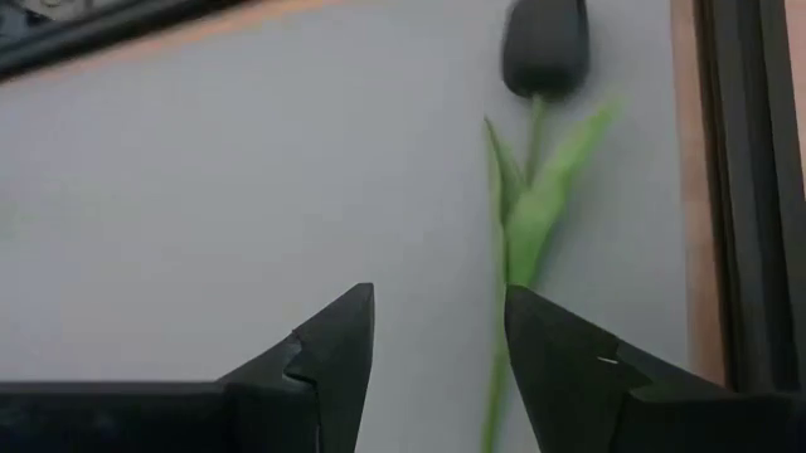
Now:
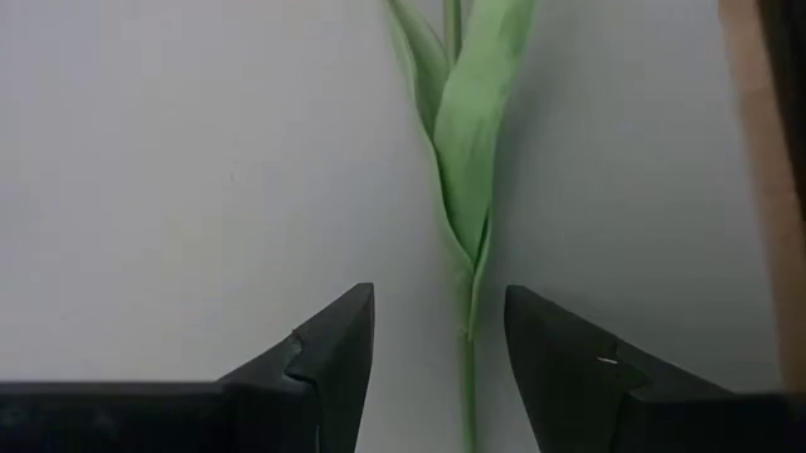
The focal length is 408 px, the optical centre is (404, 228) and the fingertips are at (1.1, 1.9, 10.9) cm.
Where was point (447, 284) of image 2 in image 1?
[493, 321]
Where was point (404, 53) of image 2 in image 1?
[496, 175]
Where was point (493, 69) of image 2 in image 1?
[551, 197]
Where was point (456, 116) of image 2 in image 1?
[523, 220]
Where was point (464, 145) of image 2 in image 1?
[524, 239]
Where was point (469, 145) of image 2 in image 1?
[527, 238]
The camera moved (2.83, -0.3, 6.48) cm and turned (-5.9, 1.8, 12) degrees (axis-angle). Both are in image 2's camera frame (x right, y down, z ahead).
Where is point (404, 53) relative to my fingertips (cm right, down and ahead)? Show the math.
In image 1: (496, 175)
Lens distortion: small
With the camera's turn undone = (496, 175) rotated by (5.9, -1.8, -12) degrees = (467, 115)
Shift in x = 467 - 404 = 63 px
Pixels from centre = 467 - 404 = 63 px
Depth = (focal length * move right - pixels from centre * move ahead) / shift = (408 * 2.83 - 63 * 6.48) / 63 = (1154.64 - 408.24) / 63 = 746.4 / 63 = 11.8 cm
Right of the camera = (x - centre x) * depth / focal length = (404 - 404) * 11.8 / 408 = 0.0 cm
Down from the camera = (y - centre y) * depth / focal length = (53 - 228) * 11.8 / 408 = -5.1 cm
From the fingertips = (right, down, depth) - fingertips = (0.0, -5.1, 11.8) - (1.1, 1.9, 10.9) = (-1.1, -7.0, 0.9) cm
Would closing now pinch that exact spot? no
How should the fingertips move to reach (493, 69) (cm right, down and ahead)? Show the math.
In image 1: (551, 197)
Lens distortion: small
With the camera's turn undone = (551, 197) rotated by (5.9, -1.8, -12) degrees = (525, 126)
Shift in y = 126 - 69 = 57 px
Pixels from centre = 126 - 228 = -102 px
Depth = (focal length * move down - pixels from centre * move ahead) / shift = (408 * (-0.3) - (-102) * 6.48) / 57 = (-122.4 - (-660.96)) / 57 = 538.56 / 57 = 9.4 cm
Right of the camera = (x - centre x) * depth / focal length = (493 - 404) * 9.4 / 408 = 2.1 cm
Down from the camera = (y - centre y) * depth / focal length = (69 - 228) * 9.4 / 408 = -3.7 cm
From the fingertips = (right, down, depth) - fingertips = (2.1, -3.7, 9.4) - (1.1, 1.9, 10.9) = (1.0, -5.6, -1.5) cm
Would closing now pinch that exact spot? no
